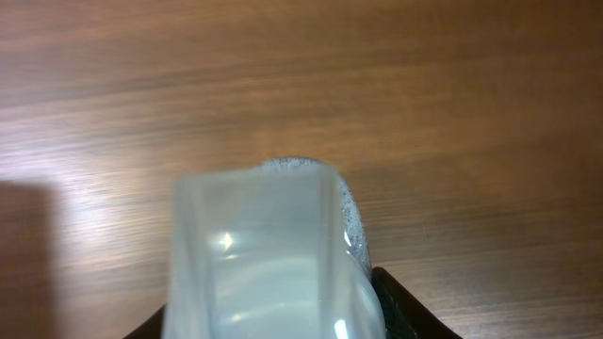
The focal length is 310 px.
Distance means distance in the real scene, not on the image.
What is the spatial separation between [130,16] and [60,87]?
90 mm

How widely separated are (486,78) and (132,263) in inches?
14.10

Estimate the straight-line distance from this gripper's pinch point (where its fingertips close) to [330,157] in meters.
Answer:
0.185

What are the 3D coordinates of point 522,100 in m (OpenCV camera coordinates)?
(0.208, -0.063, 0.281)

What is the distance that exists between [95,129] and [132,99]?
0.137 feet

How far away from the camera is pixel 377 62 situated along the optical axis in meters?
0.282

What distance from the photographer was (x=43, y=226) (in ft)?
0.858

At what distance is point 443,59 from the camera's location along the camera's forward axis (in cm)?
28.4

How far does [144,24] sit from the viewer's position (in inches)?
11.12

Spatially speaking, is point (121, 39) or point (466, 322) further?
point (121, 39)

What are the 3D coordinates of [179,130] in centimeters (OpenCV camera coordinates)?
(-10.6, -3.4, 27.2)

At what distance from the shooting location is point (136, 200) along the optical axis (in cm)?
26.5

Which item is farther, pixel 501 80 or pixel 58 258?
pixel 501 80

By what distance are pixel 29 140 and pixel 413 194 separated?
34.4 cm

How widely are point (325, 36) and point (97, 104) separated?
217mm

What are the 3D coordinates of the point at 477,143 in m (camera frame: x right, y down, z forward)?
(0.162, -0.023, 0.275)

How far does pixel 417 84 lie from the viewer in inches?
11.04

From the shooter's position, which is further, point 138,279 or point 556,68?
point 556,68

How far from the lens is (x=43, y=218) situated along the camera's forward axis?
0.262 metres

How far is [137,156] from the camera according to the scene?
26.9cm

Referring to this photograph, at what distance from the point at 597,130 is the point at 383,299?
0.331m

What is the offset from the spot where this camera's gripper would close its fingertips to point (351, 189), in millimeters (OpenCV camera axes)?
(47, -16, 174)

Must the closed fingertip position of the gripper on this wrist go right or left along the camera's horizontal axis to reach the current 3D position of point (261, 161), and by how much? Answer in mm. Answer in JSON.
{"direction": "left", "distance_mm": 33}

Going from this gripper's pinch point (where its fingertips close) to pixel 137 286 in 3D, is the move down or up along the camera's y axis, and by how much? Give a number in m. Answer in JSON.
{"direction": "down", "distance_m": 0.066}

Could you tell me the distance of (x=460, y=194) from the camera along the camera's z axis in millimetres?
270
